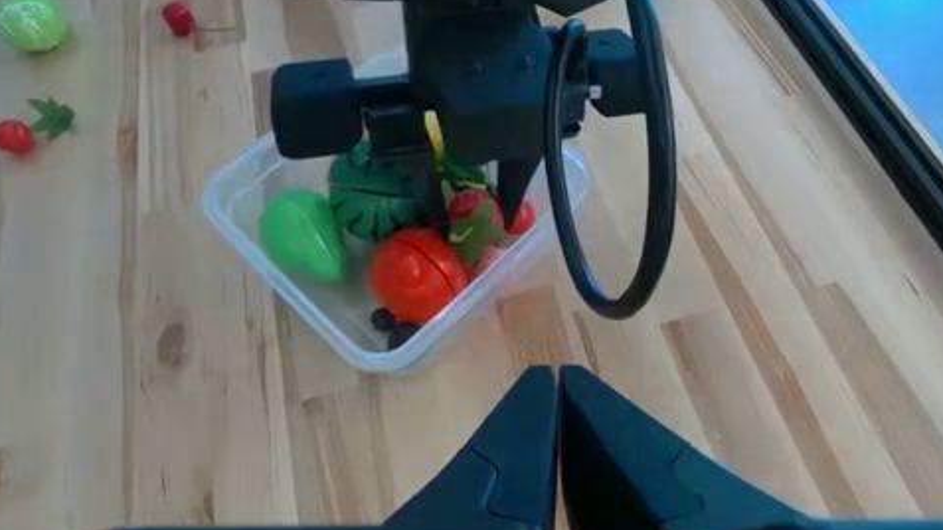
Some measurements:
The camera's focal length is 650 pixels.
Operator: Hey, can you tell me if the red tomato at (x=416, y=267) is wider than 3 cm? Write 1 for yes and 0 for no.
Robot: 1
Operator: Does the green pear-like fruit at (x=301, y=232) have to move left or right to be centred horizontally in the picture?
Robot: right
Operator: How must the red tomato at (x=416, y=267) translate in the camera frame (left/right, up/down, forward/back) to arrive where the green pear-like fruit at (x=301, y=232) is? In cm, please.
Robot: 7.0 cm left; 2.1 cm up; 2.6 cm forward
